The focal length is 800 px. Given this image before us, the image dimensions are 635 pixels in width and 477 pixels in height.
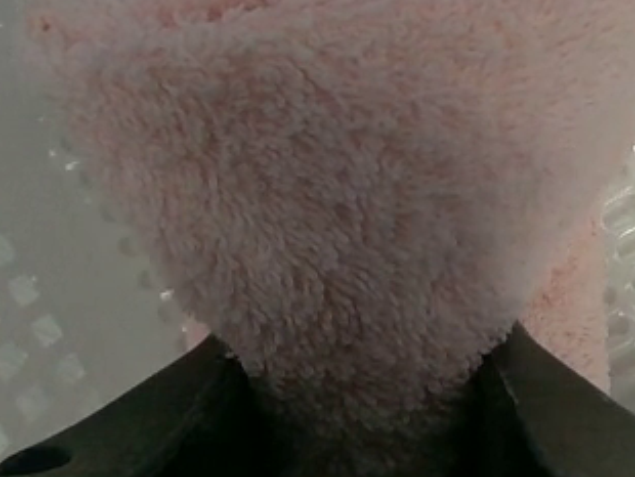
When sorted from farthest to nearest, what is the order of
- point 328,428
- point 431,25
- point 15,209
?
point 15,209 > point 328,428 > point 431,25

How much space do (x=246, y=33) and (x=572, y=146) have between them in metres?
0.041

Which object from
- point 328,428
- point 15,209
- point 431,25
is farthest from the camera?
point 15,209

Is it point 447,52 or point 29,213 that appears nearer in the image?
point 447,52

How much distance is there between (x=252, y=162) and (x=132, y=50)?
0.018 m

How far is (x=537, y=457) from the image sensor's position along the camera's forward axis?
68 millimetres

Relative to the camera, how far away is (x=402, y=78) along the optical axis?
83mm

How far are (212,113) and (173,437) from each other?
1.30 inches

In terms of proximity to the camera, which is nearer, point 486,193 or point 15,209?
point 486,193

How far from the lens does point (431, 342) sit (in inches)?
3.94

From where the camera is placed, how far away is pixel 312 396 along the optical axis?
4.07 inches

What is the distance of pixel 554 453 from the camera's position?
70mm

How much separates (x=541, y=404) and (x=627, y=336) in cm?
12.7

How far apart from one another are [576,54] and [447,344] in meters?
0.039

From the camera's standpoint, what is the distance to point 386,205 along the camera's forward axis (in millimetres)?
90

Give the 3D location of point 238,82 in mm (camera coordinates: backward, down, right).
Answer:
(-84, -16, -8)

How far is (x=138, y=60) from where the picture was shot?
8.6 centimetres

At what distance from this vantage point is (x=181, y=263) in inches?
3.91

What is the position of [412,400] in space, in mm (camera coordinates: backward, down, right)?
(-103, 20, 12)

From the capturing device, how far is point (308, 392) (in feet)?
0.338

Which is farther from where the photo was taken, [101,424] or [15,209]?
[15,209]

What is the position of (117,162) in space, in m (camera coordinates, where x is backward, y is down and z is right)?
(-0.095, -0.009, -0.023)
